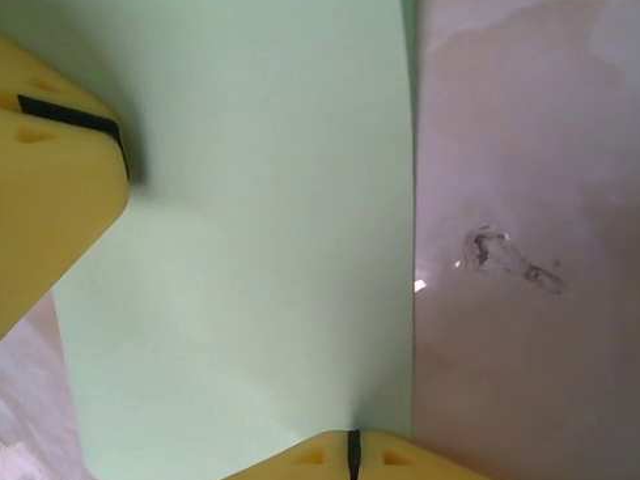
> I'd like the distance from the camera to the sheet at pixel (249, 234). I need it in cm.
It's about 9.3 cm away.
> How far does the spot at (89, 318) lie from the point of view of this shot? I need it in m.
Somewhere near 0.133 m.
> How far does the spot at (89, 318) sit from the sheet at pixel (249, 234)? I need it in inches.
approx 2.5 in
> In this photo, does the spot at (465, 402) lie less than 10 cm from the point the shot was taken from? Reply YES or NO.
YES
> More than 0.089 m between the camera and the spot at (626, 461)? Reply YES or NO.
NO
